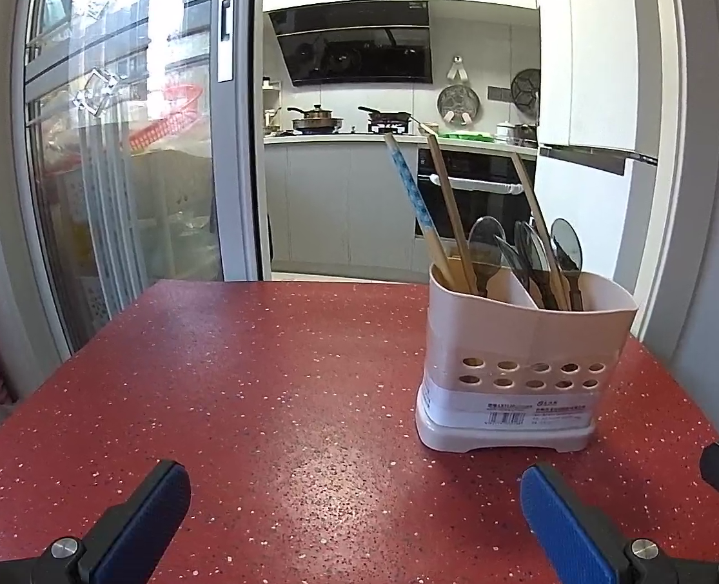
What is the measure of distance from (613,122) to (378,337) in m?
0.612

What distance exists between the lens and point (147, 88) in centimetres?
59.2

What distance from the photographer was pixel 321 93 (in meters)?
2.278

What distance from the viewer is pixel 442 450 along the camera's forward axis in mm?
286

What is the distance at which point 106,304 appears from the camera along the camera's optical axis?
826mm

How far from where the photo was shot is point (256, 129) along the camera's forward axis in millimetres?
602

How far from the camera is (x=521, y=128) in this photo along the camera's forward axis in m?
1.958

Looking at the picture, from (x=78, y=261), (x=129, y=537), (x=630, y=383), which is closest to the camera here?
(x=129, y=537)

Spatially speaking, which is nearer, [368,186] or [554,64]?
[554,64]

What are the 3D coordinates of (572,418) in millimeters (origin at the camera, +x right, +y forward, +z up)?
(169, 269, -94)

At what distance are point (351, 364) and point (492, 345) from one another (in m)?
0.187

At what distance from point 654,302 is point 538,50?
7.077ft

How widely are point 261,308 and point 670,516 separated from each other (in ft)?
1.722

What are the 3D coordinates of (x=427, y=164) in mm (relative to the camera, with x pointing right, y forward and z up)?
(329, 1857, 630)

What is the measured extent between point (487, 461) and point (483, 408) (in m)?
0.046

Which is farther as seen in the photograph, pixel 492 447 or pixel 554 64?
pixel 554 64

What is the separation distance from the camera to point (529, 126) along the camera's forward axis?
1944mm

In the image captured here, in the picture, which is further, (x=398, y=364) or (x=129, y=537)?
(x=398, y=364)

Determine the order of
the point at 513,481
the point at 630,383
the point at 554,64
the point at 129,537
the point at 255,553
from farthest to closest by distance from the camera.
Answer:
the point at 554,64 > the point at 630,383 > the point at 513,481 > the point at 255,553 > the point at 129,537

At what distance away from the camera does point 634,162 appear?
0.520 metres

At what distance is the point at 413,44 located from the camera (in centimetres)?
201.8

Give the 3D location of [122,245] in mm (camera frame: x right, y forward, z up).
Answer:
(-494, 731, 114)

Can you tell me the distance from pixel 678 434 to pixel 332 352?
38.3 centimetres
